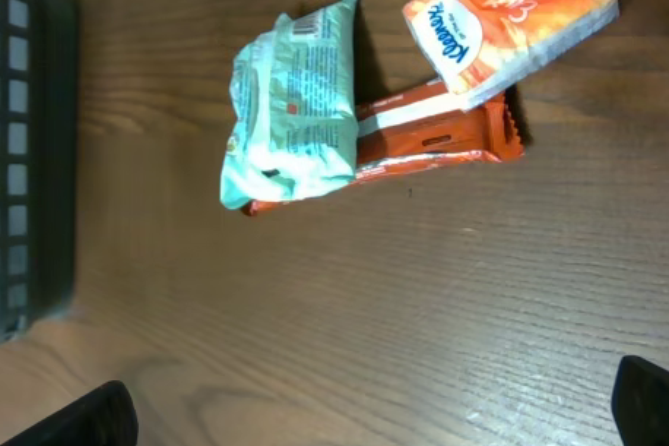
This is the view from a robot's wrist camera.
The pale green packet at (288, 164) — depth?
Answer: 22.8 centimeters.
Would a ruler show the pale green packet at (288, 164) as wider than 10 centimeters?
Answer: No.
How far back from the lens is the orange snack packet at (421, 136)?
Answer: Looks like 22.7 centimeters.
